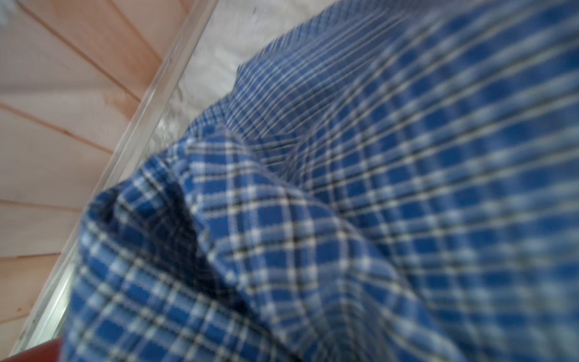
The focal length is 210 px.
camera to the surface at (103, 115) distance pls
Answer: 22.5cm
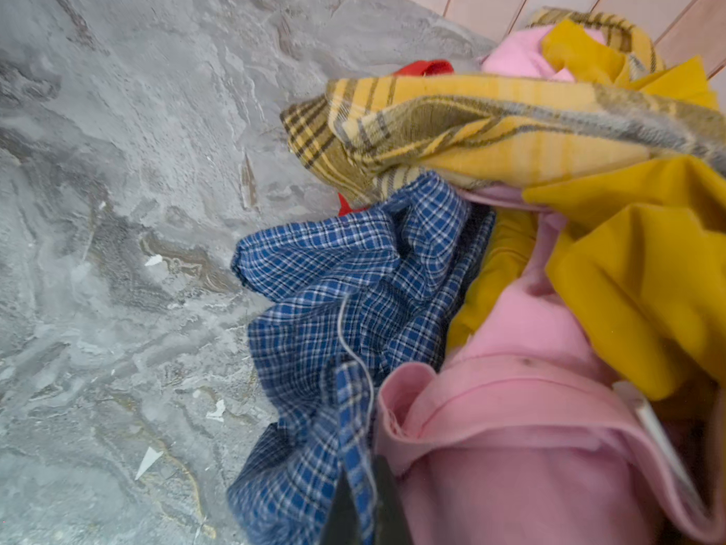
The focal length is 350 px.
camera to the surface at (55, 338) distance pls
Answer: 24.2cm
